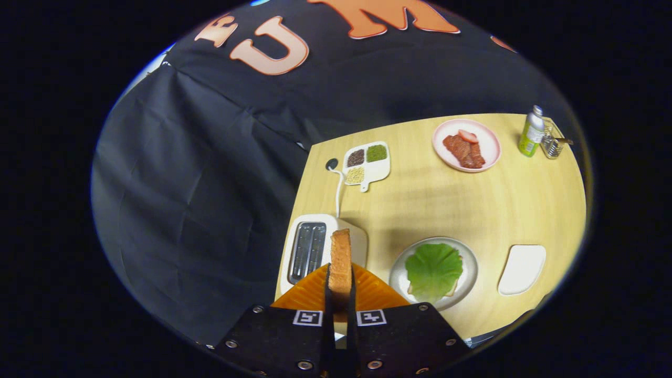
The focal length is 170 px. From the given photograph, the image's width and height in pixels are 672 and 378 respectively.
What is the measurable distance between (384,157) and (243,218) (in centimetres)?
76.9

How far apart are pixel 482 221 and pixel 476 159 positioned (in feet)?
0.601

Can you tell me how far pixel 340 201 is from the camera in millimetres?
533

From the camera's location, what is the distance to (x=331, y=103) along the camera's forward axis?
0.654 metres

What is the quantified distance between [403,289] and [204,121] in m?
1.096

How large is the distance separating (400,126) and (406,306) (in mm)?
630

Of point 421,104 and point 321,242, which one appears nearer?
point 321,242

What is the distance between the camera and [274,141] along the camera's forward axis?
84.7cm

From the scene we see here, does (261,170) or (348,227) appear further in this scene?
(261,170)

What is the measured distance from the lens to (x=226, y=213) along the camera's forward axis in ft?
2.414

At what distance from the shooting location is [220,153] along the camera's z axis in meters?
0.704

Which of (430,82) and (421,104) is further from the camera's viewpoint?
(421,104)

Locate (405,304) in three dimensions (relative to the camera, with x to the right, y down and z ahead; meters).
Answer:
(0.037, 0.071, 0.074)

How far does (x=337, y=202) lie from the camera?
52.9cm

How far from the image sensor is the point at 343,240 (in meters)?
0.128

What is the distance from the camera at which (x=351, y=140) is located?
0.650 metres

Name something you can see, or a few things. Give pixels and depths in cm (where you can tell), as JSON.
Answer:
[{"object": "green bottle", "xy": [531, 132]}, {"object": "wooden table", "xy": [446, 205], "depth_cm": 36.3}, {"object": "grey plate", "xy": [470, 268], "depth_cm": 25.5}, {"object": "pink plate", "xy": [490, 149]}, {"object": "small wire holder", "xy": [551, 144]}, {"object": "white tray", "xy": [522, 269]}]

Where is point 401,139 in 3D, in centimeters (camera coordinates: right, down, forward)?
(20.4, -21.7, 52.4)
